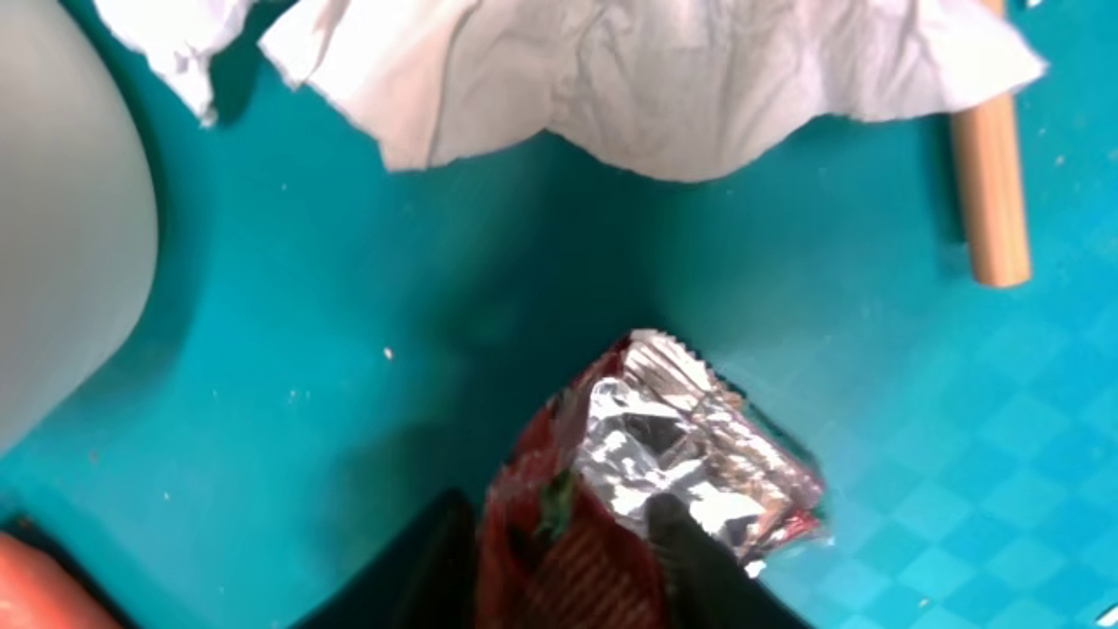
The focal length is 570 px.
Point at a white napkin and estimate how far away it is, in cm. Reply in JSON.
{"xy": [673, 84], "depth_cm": 8.4}
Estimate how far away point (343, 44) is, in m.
0.07
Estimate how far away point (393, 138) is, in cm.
7.4
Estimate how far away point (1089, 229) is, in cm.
9.4
